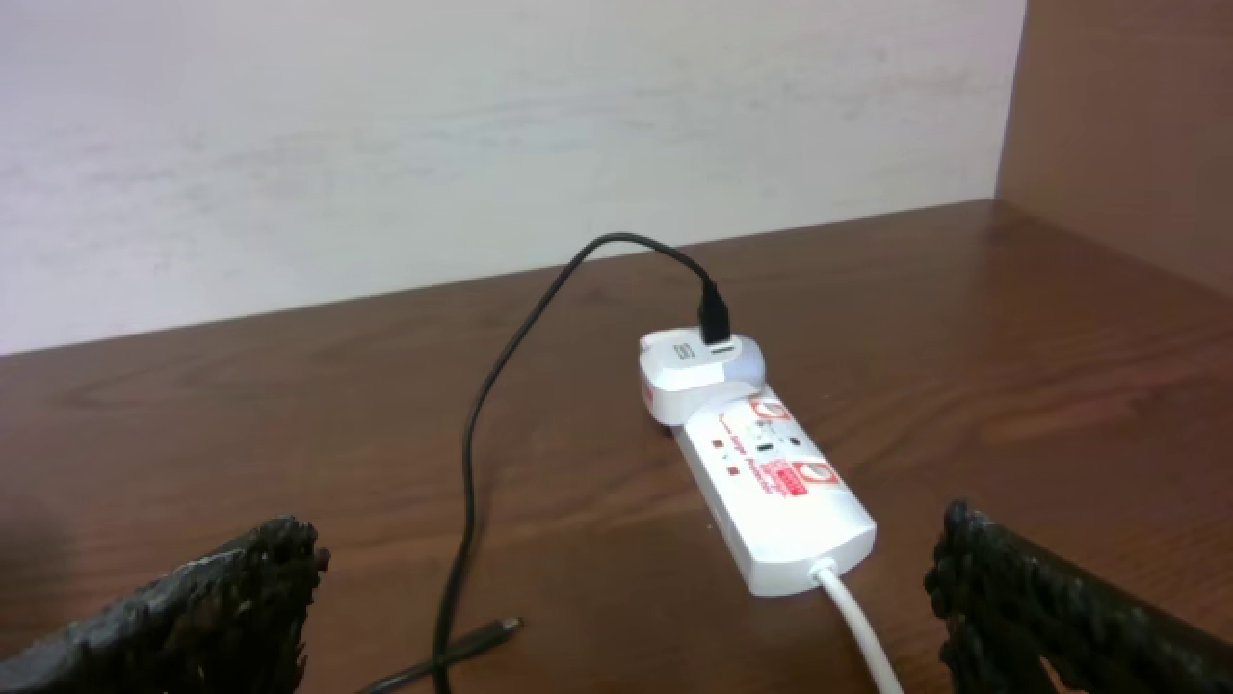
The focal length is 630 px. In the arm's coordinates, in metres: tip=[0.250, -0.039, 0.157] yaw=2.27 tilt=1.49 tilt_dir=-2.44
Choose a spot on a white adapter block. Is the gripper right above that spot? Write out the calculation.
White adapter block: at (794, 521)
Spot straight below the gripper: below the image
Gap right in the image ≈ 0.067 m
Gap up in the image ≈ 0.143 m
Image right, in the arm's axes = (cos(yaw), sin(yaw)) = (cos(2.27), sin(2.27)) = (-0.644, 0.765)
Image up, in the arm's axes = (-sin(yaw), cos(yaw)) = (-0.765, -0.644)
Move = gap right × image right + gap up × image up = 0.067 × (-0.644, 0.765) + 0.143 × (-0.765, -0.644) = (-0.153, -0.041) m
Goal = tip + move = (0.250, -0.039) + (-0.153, -0.041) = (0.097, -0.080) m
Distance to move = √((-0.153)² + (-0.041)²) = 0.158 m
Lined up (within 0.02 m)? 0.158 ≥ 0.02, so no
